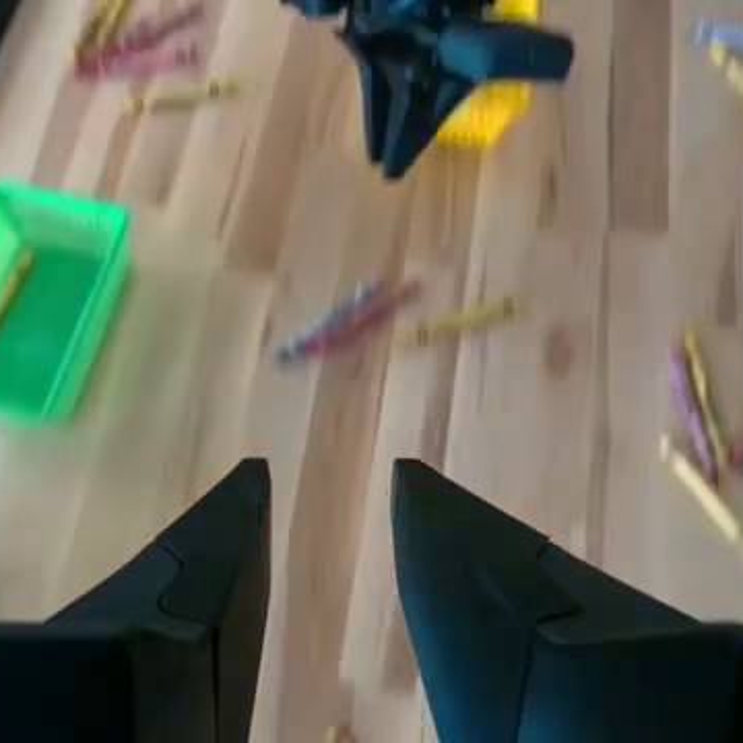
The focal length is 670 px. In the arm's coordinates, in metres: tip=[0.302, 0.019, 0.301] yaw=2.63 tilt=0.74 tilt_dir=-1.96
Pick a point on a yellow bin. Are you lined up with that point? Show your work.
Yellow bin: at (475, 124)
Going straight down, the gripper lands at: (350, 603)
Offset right in the image ≈ 0.100 m
Offset up in the image ≈ 0.314 m
Image right, in the arm's axes = (cos(yaw), sin(yaw)) = (cos(2.63), sin(2.63)) = (-0.872, 0.490)
Image up, in the arm's axes = (-sin(yaw), cos(yaw)) = (-0.490, -0.872)
Move = offset right · image right + offset up · image up = 0.100 · (-0.872, 0.490) + 0.314 · (-0.490, -0.872) = (-0.241, -0.225) m
Goal = tip + move = (0.302, 0.019) + (-0.241, -0.225) = (0.061, -0.206) m
Length of the move = √((-0.241)² + (-0.225)²) = 0.330 m
Lined up (within 0.02 m)? 0.330 ≥ 0.02, so no
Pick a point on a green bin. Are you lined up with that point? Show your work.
Green bin: at (21, 378)
Going straight down, the gripper lands at: (350, 603)
Offset right in the image ≈ -0.220 m
Offset up in the image ≈ 0.146 m
Image right, in the arm's axes = (cos(yaw), sin(yaw)) = (cos(2.63), sin(2.63)) = (-0.872, 0.490)
Image up, in the arm's axes = (-sin(yaw), cos(yaw)) = (-0.490, -0.872)
Move = offset right · image right + offset up · image up = -0.220 · (-0.872, 0.490) + 0.146 · (-0.490, -0.872) = (0.120, -0.235) m
Goal = tip + move = (0.302, 0.019) + (0.120, -0.235) = (0.422, -0.216) m
Length of the move = √(0.120² + (-0.235)²) = 0.264 m
Lined up (within 0.02 m)? 0.264 ≥ 0.02, so no
